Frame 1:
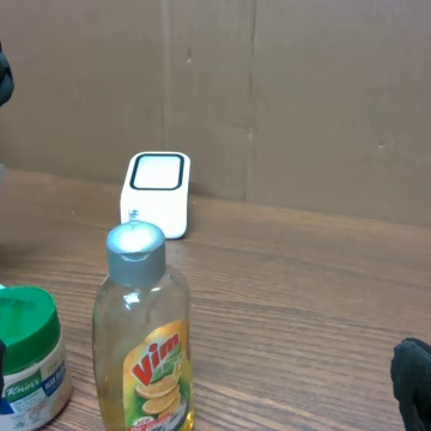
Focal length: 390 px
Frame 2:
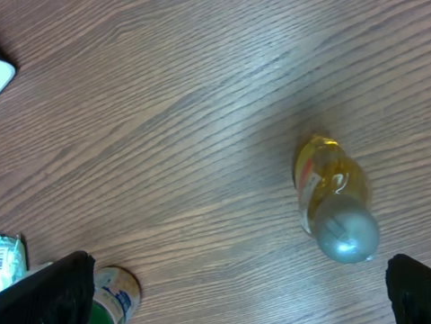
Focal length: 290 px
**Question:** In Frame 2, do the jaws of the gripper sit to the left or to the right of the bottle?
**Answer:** left

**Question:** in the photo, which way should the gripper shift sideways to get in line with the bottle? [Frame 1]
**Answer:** left

